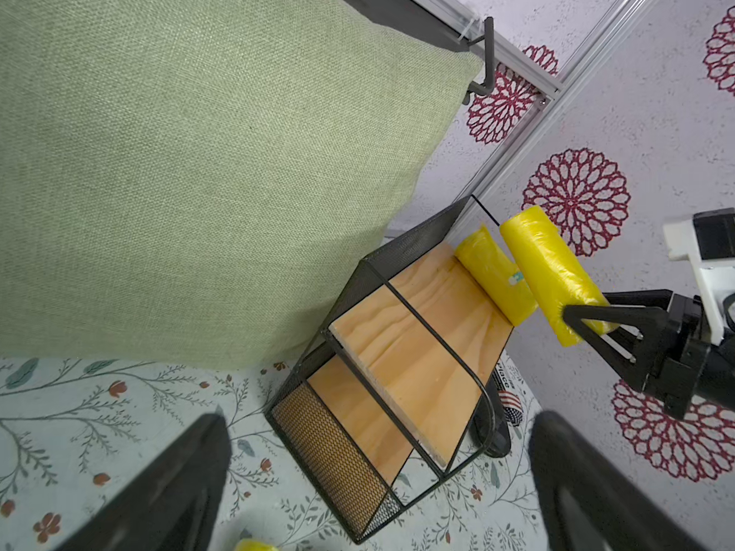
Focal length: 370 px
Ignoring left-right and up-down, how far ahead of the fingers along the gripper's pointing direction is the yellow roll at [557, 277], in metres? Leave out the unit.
0.236
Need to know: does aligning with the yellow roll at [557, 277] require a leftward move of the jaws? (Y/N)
N
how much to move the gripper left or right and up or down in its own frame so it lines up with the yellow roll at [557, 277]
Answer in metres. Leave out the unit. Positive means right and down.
0.163, 0.121
